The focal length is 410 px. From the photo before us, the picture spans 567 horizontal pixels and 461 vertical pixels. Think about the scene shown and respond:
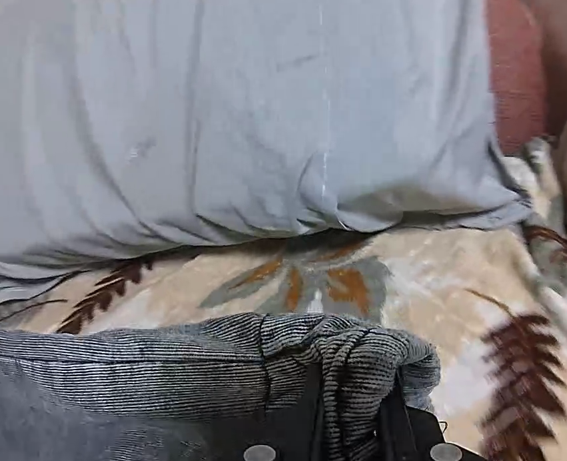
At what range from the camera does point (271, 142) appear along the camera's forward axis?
0.299m

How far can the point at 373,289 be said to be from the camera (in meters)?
0.310

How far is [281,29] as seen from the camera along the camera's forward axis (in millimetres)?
300

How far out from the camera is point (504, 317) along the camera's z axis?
10.23 inches

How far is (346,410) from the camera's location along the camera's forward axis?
3.90 inches

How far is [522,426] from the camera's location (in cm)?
20.3

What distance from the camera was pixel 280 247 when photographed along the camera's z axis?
368 mm

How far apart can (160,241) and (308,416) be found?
0.928 ft

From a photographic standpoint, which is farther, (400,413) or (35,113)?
(35,113)

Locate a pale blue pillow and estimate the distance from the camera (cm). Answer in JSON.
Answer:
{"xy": [218, 78], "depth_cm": 30.7}

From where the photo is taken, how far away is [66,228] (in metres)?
0.342

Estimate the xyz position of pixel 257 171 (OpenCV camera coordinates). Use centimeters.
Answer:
(-2.0, -4.4, 30.2)

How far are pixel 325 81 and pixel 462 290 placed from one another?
7.43 inches

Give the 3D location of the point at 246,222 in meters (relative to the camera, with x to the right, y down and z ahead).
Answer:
(-0.028, -0.006, 0.316)

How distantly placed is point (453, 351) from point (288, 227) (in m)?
0.150

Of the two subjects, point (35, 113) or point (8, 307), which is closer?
point (35, 113)

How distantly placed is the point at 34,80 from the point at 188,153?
0.212 m

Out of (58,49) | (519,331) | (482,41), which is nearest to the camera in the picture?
(519,331)
